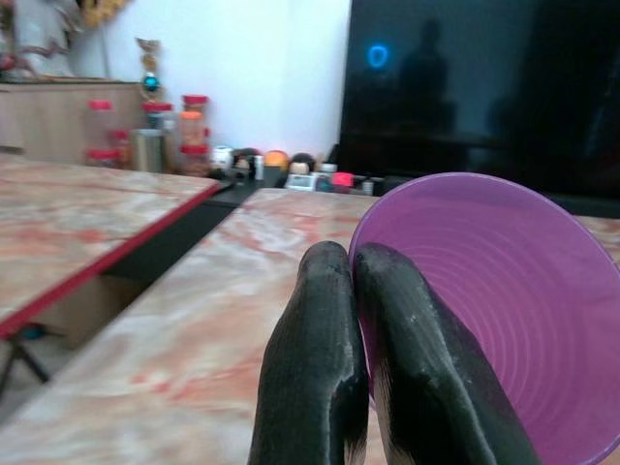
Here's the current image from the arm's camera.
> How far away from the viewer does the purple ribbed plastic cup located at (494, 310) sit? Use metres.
Relative to the camera, the purple ribbed plastic cup located at (494, 310) sits at a depth of 0.130 metres.
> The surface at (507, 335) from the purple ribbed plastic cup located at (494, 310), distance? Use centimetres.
The real-world distance between the surface at (507, 335) and the purple ribbed plastic cup located at (494, 310) is approximately 0.9 centimetres.
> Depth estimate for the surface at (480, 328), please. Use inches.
The range from the camera to the surface at (480, 328) is 5.2 inches.
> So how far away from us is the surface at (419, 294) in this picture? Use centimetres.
The range from the camera to the surface at (419, 294) is 6.9 centimetres.
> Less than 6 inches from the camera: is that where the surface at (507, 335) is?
Yes
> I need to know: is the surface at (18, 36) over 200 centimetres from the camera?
No
